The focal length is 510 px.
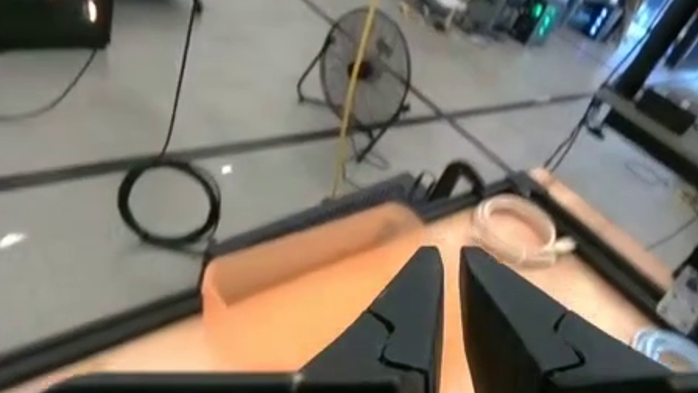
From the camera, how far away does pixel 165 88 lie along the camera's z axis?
2345 millimetres

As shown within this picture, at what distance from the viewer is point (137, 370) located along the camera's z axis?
0.430 metres

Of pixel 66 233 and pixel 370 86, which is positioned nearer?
pixel 66 233

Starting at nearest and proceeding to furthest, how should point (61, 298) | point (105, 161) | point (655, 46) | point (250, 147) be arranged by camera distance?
1. point (655, 46)
2. point (61, 298)
3. point (105, 161)
4. point (250, 147)

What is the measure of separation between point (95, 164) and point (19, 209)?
0.301m

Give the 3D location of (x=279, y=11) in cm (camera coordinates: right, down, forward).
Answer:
(-47.2, -128.0, 350.0)

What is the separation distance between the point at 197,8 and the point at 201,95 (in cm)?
95.7

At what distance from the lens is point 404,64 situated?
7.948 ft

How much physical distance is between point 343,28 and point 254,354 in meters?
2.268

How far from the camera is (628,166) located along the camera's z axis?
3.388 metres

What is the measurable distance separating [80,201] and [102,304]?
0.419 meters

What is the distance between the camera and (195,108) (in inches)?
90.25

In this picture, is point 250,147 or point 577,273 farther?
point 250,147

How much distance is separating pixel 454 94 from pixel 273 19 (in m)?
1.317

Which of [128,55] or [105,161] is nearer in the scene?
[105,161]

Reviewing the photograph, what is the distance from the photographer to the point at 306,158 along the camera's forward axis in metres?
2.276

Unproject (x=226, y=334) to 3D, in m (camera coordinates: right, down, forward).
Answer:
(-0.109, 0.125, 0.476)

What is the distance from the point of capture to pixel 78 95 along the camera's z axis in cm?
211.0

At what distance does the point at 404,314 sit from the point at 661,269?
2.910ft

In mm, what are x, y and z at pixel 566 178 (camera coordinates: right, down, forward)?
(1339, -110, 2979)

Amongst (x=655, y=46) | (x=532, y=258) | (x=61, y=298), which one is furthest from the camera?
(x=61, y=298)

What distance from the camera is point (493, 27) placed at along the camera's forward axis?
459.7 cm

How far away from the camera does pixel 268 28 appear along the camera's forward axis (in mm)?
3209
